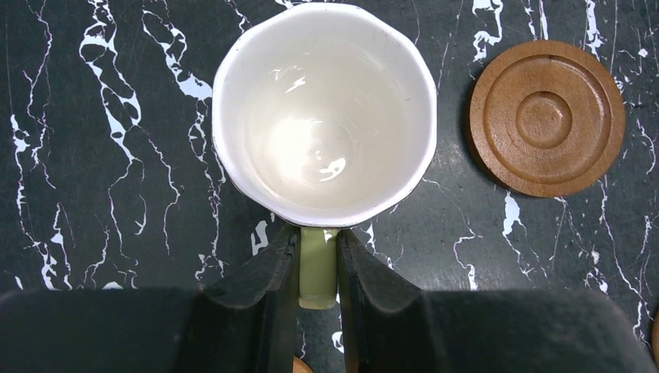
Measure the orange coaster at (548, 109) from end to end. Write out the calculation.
True size ~ 10.8 cm
Opposite edges: (547, 40), (547, 196)
Size in the image = 196 - 40 = 156 px
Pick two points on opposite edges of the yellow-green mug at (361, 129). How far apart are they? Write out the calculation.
True size ~ 7.8 cm
Opposite edges: (244, 194), (435, 88)
Size in the image = sqrt((435 - 244)**2 + (194 - 88)**2) = 218 px
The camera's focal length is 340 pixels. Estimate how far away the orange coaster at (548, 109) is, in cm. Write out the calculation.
Distance = focal length * true size / size in the image = 340 * 10.8 / 156 = 23.5 cm
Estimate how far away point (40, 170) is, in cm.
23.1
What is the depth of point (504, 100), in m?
0.232
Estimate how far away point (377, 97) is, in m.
0.135
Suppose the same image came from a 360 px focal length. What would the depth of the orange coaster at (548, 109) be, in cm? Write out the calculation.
Distance = focal length * true size / size in the image = 360 * 10.8 / 156 = 24.9 cm
